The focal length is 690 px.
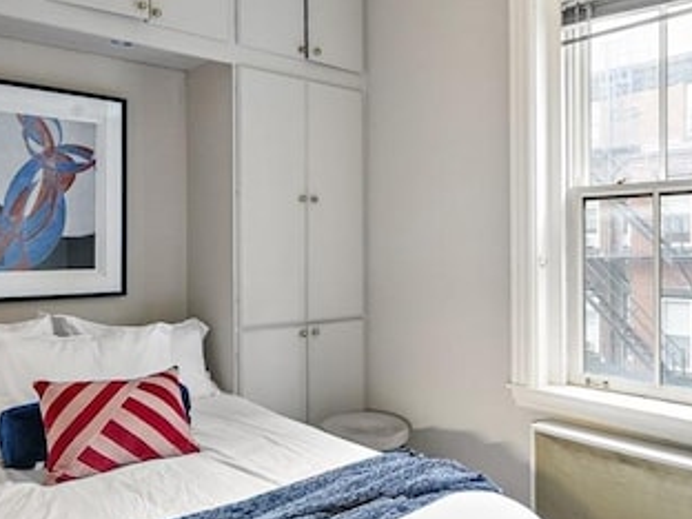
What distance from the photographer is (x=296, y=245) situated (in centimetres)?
329

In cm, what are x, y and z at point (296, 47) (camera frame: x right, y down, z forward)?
(-22, -96, 331)

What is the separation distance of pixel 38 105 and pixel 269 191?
972 mm

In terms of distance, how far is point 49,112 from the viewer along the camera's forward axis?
295cm

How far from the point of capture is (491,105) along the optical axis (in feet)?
9.73

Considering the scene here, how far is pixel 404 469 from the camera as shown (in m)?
1.94

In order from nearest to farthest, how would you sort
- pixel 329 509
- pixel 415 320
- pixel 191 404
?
pixel 329 509, pixel 191 404, pixel 415 320

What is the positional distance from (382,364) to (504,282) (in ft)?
2.83

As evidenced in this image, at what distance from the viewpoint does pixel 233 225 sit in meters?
3.11

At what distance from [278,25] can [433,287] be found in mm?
1370

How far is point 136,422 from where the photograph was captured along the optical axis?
2.15 metres

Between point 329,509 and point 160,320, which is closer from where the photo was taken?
point 329,509

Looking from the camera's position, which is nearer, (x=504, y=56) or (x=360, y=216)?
(x=504, y=56)

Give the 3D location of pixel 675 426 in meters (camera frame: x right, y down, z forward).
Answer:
(1.12, 0.57, 2.22)

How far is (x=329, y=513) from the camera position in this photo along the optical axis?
1.68 metres

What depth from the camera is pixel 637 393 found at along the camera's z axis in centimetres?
249

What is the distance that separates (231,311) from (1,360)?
0.98m

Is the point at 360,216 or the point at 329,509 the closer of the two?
the point at 329,509

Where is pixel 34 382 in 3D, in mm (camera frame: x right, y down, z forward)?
(-1021, 413, 2320)

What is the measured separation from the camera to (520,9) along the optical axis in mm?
2837

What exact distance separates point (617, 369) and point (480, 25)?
1.56 meters

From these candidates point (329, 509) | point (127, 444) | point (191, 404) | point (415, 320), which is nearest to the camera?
point (329, 509)

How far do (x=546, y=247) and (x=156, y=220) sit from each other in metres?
1.77
